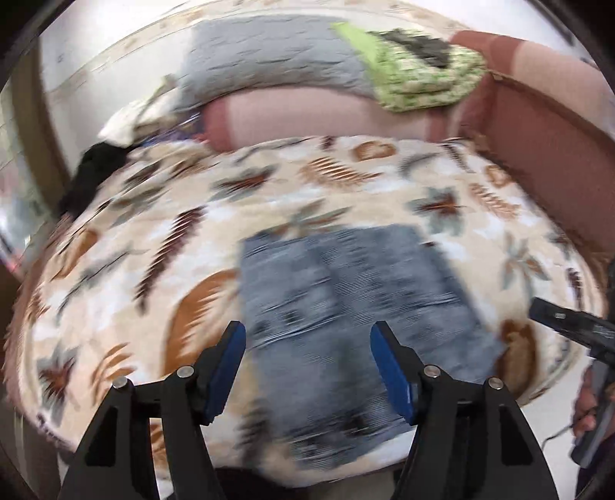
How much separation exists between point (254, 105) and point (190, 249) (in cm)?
48.7

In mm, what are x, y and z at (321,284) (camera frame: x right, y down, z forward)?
(13, 18, 216)

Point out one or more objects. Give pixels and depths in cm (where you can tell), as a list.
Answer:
- grey pillow (269, 58)
- cream blanket (162, 246): 32.5 cm
- lime-green cloth (415, 85): 43.9 cm

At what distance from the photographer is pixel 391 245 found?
24.1cm

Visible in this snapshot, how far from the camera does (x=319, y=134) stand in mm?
613

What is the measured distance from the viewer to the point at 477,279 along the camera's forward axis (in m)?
0.265

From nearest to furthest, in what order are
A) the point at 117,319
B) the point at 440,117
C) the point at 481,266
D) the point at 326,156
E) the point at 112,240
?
1. the point at 117,319
2. the point at 481,266
3. the point at 112,240
4. the point at 326,156
5. the point at 440,117

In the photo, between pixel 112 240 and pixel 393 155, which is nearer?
pixel 112 240

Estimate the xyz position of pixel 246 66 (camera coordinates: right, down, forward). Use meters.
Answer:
(-0.162, -0.534, 0.454)

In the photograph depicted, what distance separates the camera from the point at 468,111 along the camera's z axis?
54.8cm

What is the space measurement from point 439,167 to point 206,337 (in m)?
0.599

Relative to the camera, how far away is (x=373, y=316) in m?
0.189

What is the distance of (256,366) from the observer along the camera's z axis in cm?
19.5

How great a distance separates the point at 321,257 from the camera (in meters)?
0.233

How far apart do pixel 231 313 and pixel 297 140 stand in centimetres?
54.1

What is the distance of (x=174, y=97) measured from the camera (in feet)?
1.595

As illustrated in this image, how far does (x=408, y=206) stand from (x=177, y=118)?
670 millimetres
